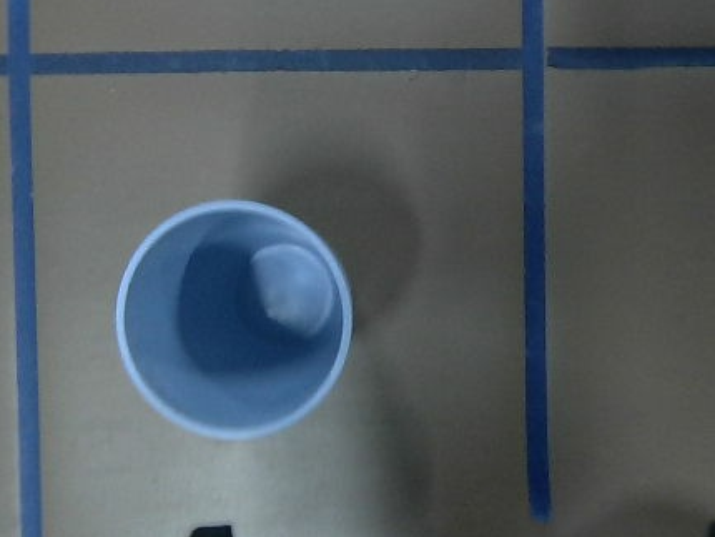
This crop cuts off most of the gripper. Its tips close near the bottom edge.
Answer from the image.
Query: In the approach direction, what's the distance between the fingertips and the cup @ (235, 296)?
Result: 7.9 inches
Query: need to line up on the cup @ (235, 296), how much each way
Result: 3.8 inches left, 0.6 inches up
